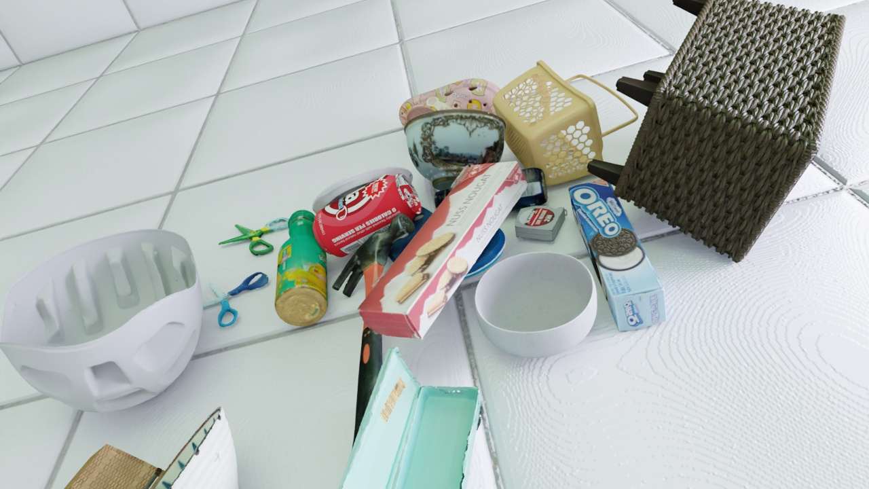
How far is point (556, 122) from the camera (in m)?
0.884
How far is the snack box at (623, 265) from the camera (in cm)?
74.9
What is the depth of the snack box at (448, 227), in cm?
71.9
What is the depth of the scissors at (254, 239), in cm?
102.0
